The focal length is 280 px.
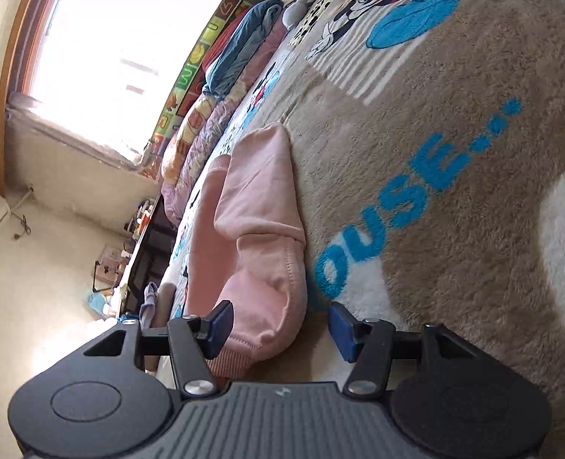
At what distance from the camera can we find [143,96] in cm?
160.5

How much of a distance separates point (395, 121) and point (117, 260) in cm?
241.4

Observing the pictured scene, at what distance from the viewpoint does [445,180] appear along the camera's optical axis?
4.20 inches

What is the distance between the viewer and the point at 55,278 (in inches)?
63.29

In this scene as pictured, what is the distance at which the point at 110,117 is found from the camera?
163.3cm

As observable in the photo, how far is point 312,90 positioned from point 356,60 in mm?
91

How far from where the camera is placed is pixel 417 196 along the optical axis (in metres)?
0.119

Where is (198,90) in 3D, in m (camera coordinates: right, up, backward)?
(-0.526, 0.888, -1.552)

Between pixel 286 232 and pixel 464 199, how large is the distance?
10.9 centimetres

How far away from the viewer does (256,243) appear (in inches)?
7.20

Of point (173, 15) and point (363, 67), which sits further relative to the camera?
point (173, 15)

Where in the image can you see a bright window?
(109, 64)

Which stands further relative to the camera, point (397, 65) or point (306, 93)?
point (306, 93)

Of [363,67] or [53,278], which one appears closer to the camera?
[363,67]

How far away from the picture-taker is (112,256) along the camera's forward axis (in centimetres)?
206.0

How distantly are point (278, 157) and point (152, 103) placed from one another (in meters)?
1.845

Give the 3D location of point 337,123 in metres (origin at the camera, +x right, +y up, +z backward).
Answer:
(0.046, 0.090, -0.221)

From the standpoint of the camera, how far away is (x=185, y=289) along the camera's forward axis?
1.757 feet

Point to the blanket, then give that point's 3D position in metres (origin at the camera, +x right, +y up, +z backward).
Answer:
(452, 176), at (0.074, 0.024, -0.103)
